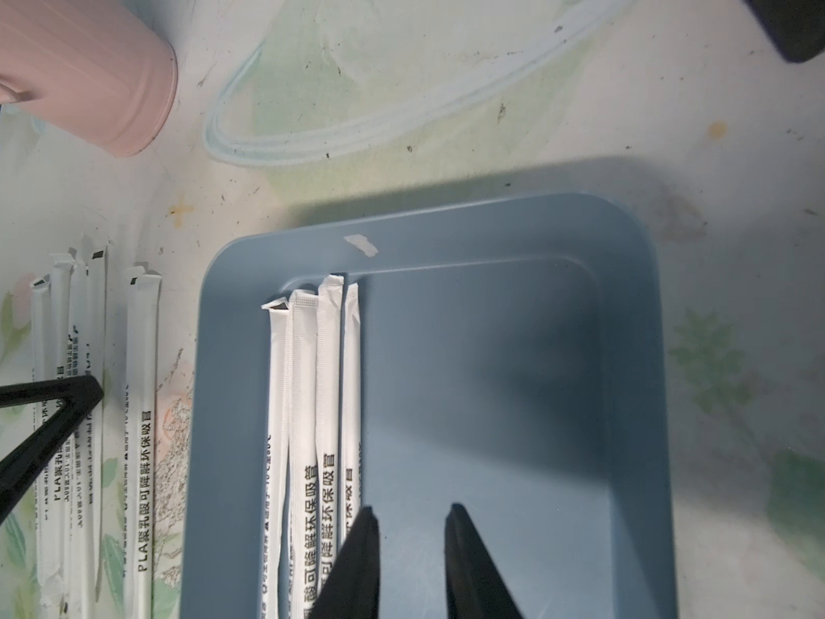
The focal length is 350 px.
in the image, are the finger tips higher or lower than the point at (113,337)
lower
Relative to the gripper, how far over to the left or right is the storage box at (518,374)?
0.050 metres to the right
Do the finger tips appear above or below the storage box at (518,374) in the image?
below
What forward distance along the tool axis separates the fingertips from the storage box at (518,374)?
around 0.063 metres
